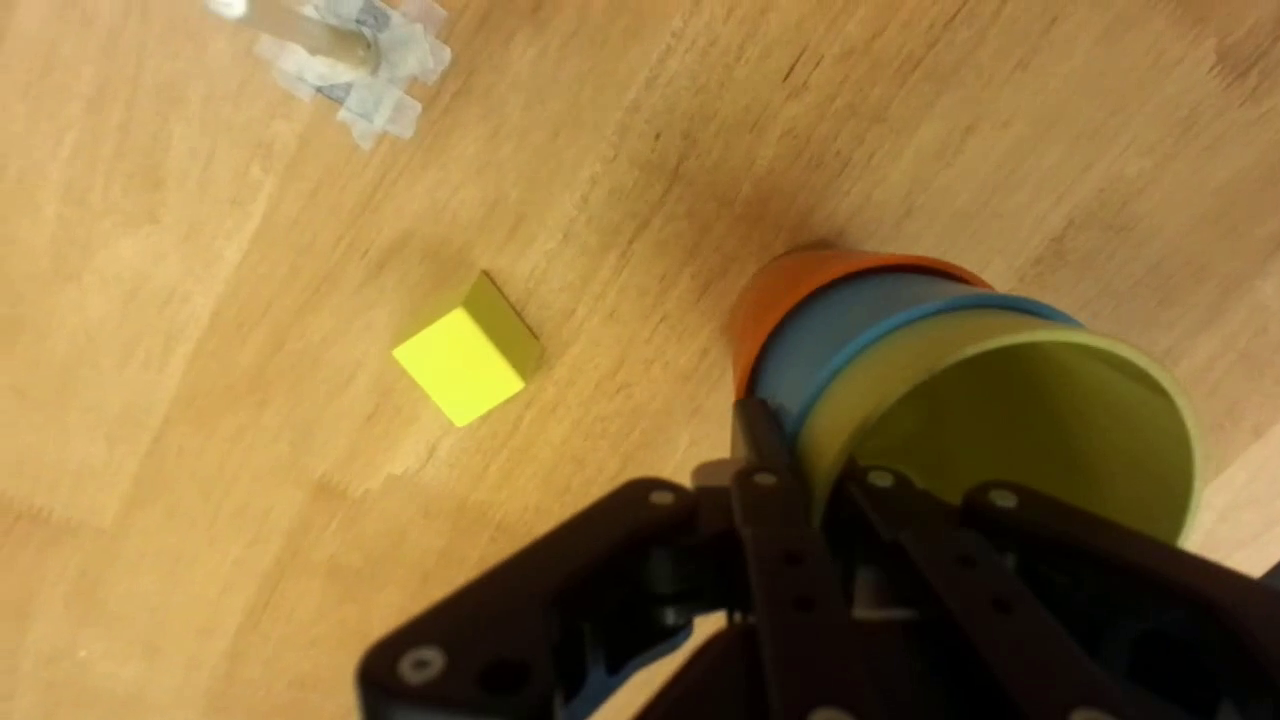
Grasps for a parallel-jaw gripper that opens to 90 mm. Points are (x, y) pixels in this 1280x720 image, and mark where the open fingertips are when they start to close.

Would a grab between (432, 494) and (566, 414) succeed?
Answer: No

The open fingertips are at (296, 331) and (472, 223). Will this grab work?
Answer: No

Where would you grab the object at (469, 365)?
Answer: [[417, 251], [514, 415]]

